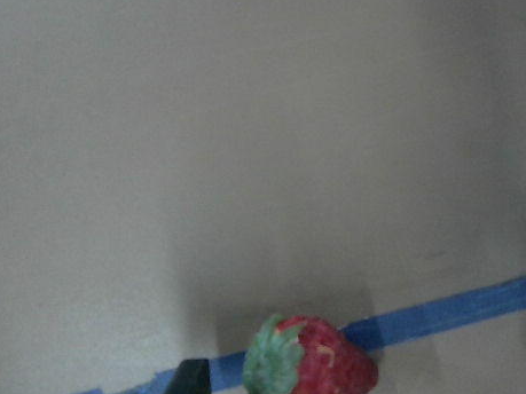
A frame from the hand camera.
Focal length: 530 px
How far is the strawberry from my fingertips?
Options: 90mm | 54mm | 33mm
33mm
